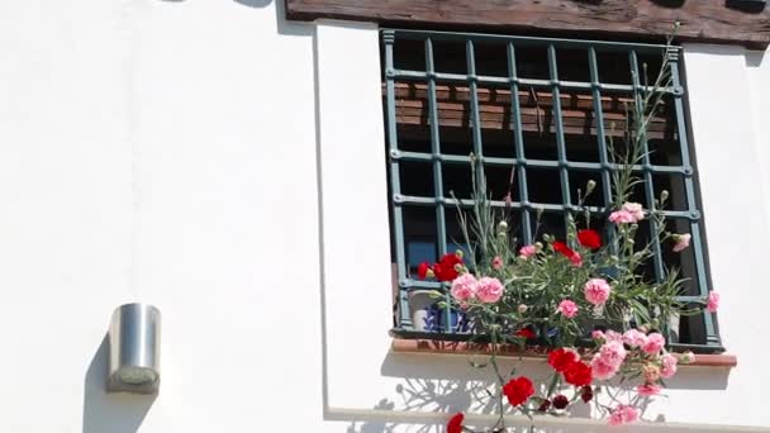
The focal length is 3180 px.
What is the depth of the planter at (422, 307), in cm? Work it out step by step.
Endpoints: (422, 289), (422, 331)
Actual size ≈ 14.4 cm
Size in pixels = 331 - 289 = 42 px
Depth = focal length × actual size / size in pixels = 3180 × 14.4 / 42 = 1090.3 cm
